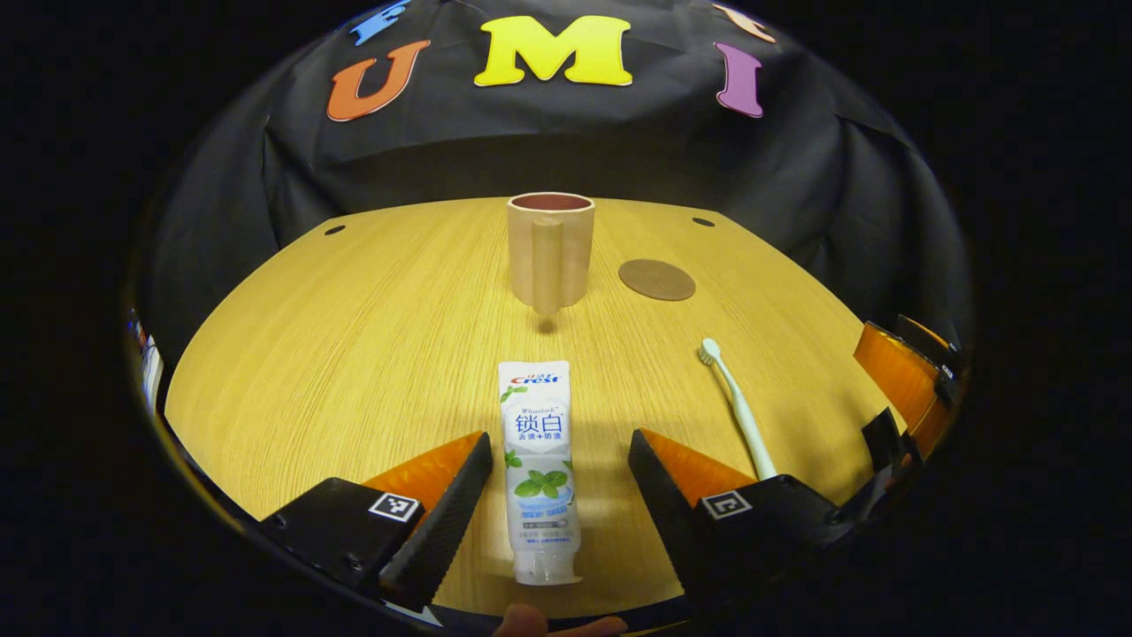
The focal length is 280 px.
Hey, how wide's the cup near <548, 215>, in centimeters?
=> 6.9 centimeters
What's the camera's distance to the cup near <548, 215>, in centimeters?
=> 20.0 centimeters
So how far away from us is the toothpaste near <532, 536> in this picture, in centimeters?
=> 9.9 centimeters
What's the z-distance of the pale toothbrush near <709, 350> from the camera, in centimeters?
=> 20.6 centimeters
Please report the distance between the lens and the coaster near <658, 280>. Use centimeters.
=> 30.8 centimeters
